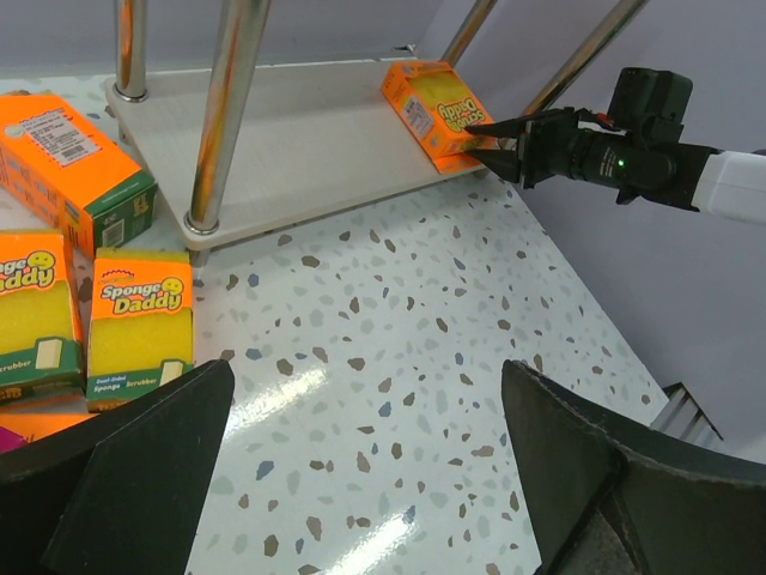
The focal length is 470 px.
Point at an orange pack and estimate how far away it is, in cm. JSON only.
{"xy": [62, 168], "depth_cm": 37.6}
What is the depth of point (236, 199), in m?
0.447
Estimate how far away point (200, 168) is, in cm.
35.3
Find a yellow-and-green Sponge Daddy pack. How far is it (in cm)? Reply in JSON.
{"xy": [141, 316], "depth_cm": 35.7}
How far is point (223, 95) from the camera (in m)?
0.294
